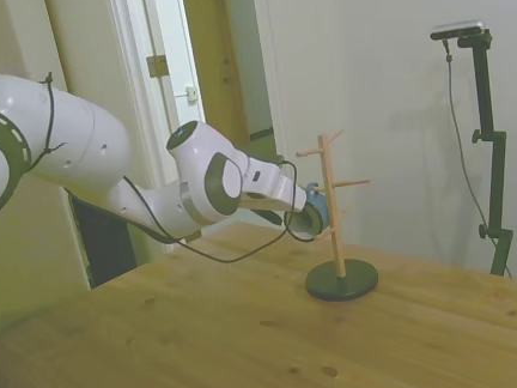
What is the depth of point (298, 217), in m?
0.945
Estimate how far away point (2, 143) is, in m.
0.427
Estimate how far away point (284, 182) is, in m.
0.862
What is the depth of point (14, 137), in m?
0.459
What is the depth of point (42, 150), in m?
0.512
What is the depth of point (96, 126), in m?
0.560
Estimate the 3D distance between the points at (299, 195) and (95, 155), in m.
0.406
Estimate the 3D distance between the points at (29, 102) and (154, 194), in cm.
31.2
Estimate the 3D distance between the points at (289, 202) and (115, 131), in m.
0.362
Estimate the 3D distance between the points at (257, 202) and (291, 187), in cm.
9.8
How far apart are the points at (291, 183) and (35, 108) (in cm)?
46.1
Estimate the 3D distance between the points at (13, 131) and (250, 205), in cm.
53.7
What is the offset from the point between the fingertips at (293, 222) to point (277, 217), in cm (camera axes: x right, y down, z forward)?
-3.8, -0.9, 1.6
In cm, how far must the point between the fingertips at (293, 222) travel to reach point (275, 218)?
4.3
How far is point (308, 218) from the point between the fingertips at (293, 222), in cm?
5.4
